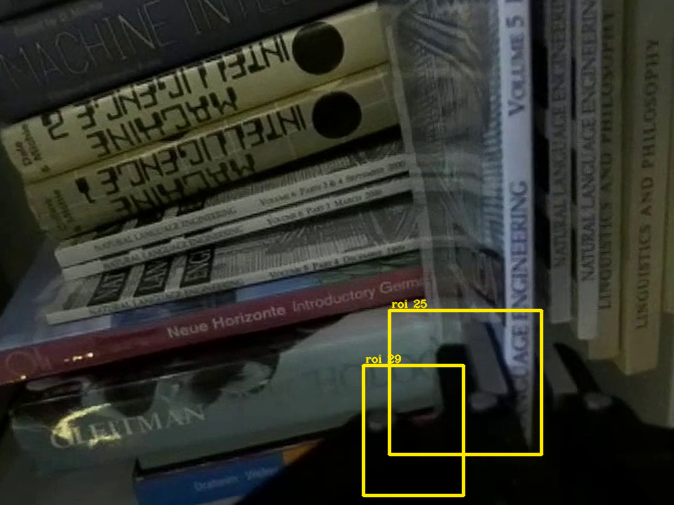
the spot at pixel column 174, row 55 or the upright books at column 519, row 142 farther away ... spot at pixel column 174, row 55
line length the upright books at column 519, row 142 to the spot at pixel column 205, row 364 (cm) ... 21
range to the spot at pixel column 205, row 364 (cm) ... 31
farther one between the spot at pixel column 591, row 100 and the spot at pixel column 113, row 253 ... spot at pixel column 113, row 253
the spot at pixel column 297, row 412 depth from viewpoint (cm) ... 32
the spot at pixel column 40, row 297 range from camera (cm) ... 35
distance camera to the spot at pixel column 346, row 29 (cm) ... 32
